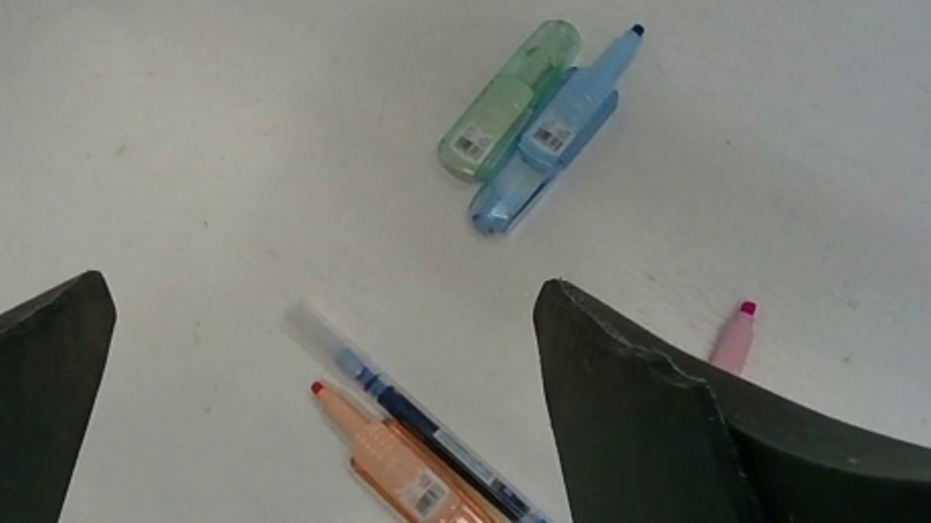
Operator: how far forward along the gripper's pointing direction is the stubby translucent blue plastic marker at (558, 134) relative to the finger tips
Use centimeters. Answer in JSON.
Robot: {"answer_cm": 16.2}
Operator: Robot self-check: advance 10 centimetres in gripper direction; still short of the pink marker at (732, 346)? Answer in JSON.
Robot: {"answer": false}
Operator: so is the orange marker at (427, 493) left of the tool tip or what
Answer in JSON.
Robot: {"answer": false}
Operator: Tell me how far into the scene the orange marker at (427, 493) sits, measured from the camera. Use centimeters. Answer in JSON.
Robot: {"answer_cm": 31.9}
